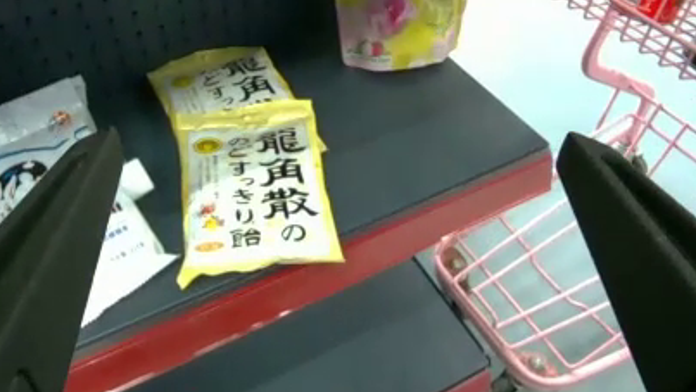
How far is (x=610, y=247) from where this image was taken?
0.373 feet

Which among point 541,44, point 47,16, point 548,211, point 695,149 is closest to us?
point 47,16

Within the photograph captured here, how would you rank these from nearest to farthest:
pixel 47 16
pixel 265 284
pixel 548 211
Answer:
pixel 265 284
pixel 47 16
pixel 548 211

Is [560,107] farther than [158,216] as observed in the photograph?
Yes

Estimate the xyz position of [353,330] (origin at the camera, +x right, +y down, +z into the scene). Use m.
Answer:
(0.005, 0.202, 0.857)

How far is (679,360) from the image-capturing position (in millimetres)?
93

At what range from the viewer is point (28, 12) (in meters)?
0.502

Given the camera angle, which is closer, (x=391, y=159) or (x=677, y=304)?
(x=677, y=304)

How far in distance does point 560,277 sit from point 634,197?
1.051m

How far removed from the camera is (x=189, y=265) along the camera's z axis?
436 millimetres

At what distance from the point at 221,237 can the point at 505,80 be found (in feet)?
4.046

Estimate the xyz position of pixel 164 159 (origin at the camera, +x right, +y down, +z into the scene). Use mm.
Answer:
(-174, -34, 525)

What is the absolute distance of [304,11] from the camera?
0.662 m

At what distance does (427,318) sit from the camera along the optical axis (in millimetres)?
880

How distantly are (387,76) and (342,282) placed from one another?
0.255m

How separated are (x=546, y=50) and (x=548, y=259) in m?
0.746

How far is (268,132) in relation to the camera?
53.5cm

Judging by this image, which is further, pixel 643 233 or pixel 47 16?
pixel 47 16

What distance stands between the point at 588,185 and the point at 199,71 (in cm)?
53.5

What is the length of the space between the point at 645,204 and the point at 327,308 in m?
0.792

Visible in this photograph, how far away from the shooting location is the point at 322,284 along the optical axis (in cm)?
48.3

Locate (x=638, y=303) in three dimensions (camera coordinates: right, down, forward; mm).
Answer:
(51, 19, 105)

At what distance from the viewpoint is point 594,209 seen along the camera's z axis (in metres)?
0.118
